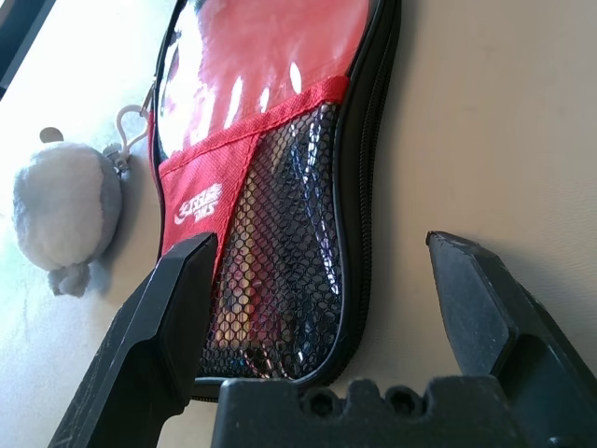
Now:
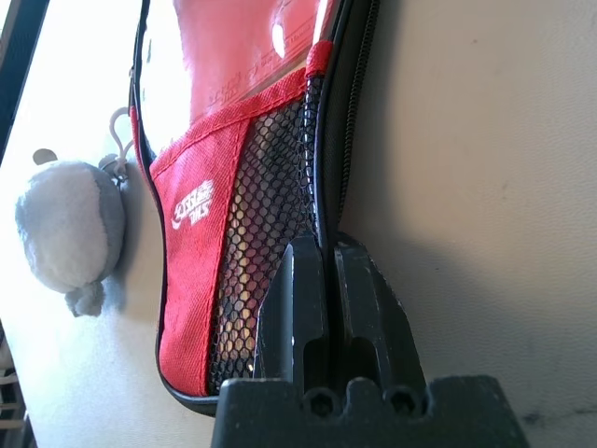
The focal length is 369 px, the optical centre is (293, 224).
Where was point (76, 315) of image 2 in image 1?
[57, 293]
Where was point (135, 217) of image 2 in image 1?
[132, 208]
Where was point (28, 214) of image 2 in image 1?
[29, 188]
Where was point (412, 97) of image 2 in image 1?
[416, 145]
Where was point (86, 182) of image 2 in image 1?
[91, 166]
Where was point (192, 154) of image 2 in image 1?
[206, 160]
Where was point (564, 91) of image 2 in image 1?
[537, 164]
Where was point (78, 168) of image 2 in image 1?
[86, 152]
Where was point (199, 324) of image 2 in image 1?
hidden
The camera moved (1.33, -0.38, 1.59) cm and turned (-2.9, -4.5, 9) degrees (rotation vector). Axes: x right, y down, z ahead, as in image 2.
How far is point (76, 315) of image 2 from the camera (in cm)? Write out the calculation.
Same point in image 1: (57, 293)
Lens distortion: small
Without the rotation = (57, 293) rotated by (2.9, 4.5, -9) degrees = (109, 303)
Disparity in x = 109 - 76 = 33 px
Pixels from centre = 109 - 293 = -184 px
Depth = (focal length · move right - pixels from centre · move ahead) / disparity = (369 · 1.33 - (-184) · 1.59) / 33 = (490.77 - (-292.56)) / 33 = 783.33 / 33 = 23.7 cm
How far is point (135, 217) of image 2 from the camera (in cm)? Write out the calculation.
Same point in image 1: (132, 208)
Lens distortion: small
Without the rotation = (132, 208) rotated by (2.9, 4.5, -9) degrees = (163, 213)
Disparity in x = 163 - 135 = 28 px
Pixels from centre = 163 - 293 = -130 px
Depth = (focal length · move right - pixels from centre · move ahead) / disparity = (369 · 1.33 - (-130) · 1.59) / 28 = (490.77 - (-206.7)) / 28 = 697.47 / 28 = 24.9 cm
